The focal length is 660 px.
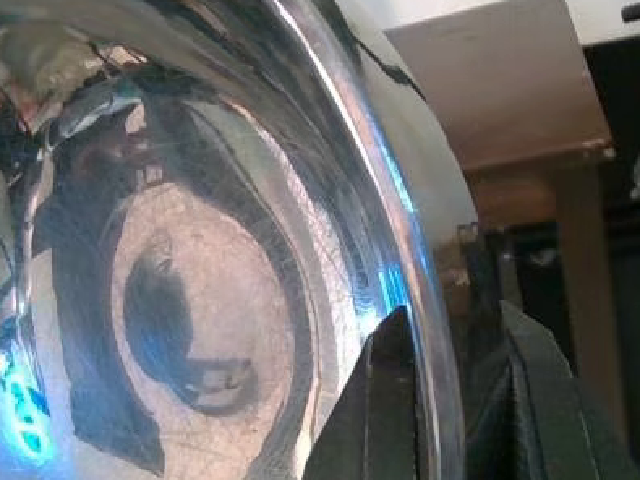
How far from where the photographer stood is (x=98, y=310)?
0.15 m

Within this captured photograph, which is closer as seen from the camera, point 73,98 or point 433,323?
point 433,323

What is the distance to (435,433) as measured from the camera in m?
0.07

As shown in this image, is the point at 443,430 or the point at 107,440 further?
the point at 107,440

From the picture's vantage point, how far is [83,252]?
0.14 m

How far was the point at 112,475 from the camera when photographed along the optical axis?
0.15 metres

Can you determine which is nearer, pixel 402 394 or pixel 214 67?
pixel 402 394

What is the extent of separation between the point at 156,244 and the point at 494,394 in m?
0.08

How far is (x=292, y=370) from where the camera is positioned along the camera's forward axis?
0.400 feet

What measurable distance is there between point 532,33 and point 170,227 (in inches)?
29.64

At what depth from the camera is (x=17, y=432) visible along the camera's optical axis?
0.507 feet

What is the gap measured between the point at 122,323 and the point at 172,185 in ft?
0.11

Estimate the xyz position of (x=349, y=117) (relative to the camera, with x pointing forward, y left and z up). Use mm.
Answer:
(67, -3, 12)

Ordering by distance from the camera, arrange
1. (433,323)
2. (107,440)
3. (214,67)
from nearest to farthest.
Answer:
(433,323) < (214,67) < (107,440)

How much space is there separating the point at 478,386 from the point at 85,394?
104 mm

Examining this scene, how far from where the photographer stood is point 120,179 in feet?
0.45

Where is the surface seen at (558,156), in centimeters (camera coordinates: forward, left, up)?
(50.7, -18.8, 6.6)

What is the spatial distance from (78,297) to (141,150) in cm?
3.8

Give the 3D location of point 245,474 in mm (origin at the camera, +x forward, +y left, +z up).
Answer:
(128, 14, -45)

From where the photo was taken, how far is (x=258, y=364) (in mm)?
126

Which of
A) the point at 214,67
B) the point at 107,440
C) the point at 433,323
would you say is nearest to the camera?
the point at 433,323

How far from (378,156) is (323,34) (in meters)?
0.01

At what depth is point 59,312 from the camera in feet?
0.49
